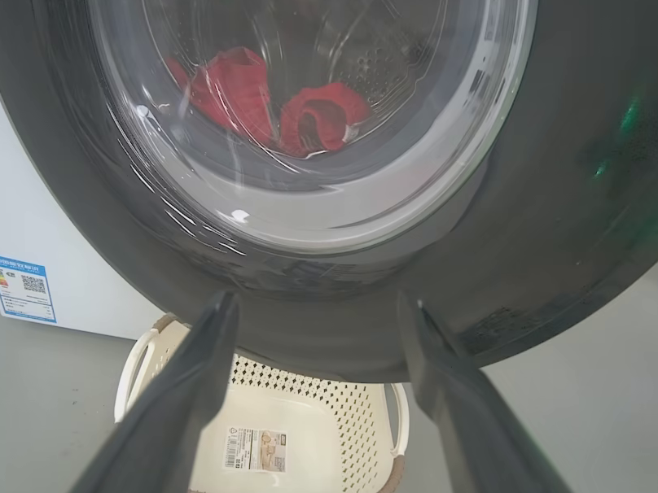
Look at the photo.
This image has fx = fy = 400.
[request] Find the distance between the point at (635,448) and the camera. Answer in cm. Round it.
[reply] 74 cm
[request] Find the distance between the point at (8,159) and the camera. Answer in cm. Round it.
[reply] 37 cm
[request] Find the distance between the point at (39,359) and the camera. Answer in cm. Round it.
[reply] 46 cm
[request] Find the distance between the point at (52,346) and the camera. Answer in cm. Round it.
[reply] 48 cm
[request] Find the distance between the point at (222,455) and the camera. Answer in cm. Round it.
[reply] 46 cm
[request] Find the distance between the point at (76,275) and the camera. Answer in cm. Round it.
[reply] 45 cm
